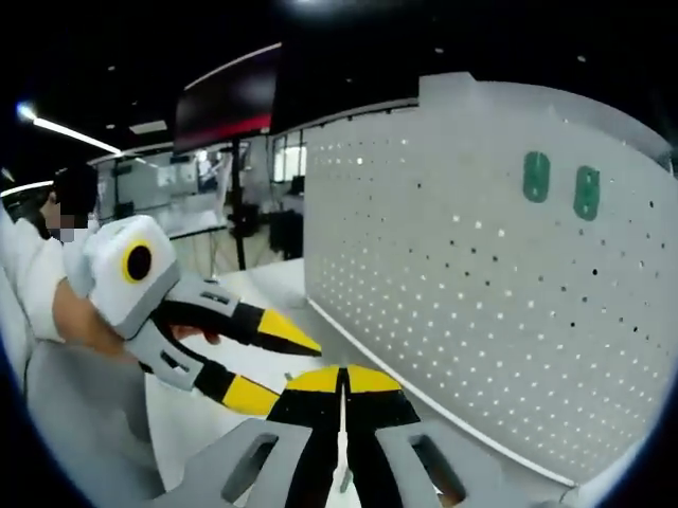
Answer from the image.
- estimated depth of the point at 480,259: 7.5 inches
- the point at 484,277 depth from viewpoint: 7.5 inches
- measured depth of the point at 285,398: 2.8 inches
- the point at 393,357 camera range: 12.5 inches
- point-to-point distance the point at 282,401–the point at 484,277: 8.1 inches
- camera range to the point at 282,401: 2.7 inches
- nearer the camera, the point at 391,376 or the point at 507,197: The point at 507,197
- the point at 285,398 distance from the point at 393,357: 11.1 inches
